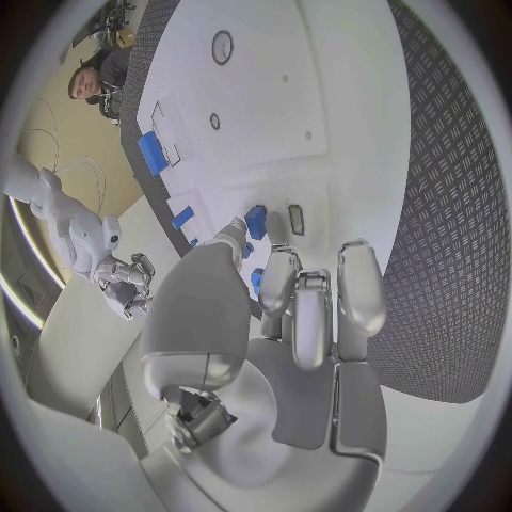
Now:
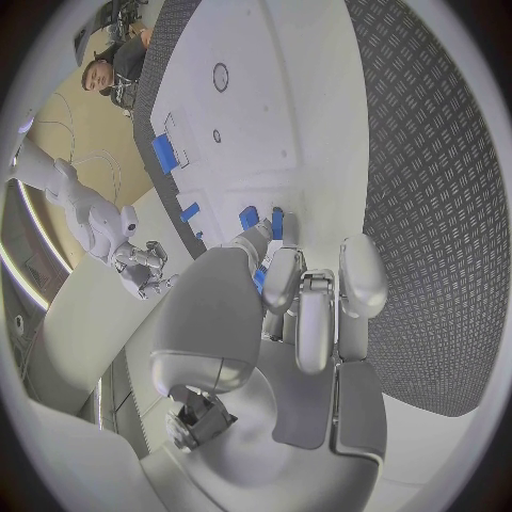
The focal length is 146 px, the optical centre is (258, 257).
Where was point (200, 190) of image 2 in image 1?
[193, 191]
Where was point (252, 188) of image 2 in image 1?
[260, 182]
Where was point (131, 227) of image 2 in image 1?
[114, 239]
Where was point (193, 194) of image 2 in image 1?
[186, 196]
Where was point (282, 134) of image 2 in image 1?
[306, 111]
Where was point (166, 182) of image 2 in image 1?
[156, 186]
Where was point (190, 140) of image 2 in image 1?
[181, 132]
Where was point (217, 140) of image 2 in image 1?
[215, 126]
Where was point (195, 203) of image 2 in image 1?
[189, 206]
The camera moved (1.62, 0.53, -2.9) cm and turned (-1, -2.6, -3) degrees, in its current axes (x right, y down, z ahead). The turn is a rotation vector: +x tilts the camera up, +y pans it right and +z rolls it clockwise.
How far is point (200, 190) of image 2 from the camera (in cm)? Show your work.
Same point in image 1: (193, 191)
Lens distortion: too large to triangulate
Estimated depth: about 22.0 cm
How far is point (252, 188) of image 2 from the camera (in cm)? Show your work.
Same point in image 1: (260, 182)
Lens distortion: too large to triangulate
Estimated depth: about 14.4 cm
